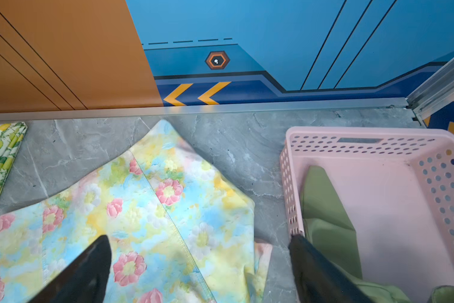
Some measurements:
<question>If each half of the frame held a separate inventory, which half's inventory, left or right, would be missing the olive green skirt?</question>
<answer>Left</answer>
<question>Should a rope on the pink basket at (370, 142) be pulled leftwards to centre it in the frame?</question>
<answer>Yes</answer>
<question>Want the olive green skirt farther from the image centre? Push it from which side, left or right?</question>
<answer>Left</answer>
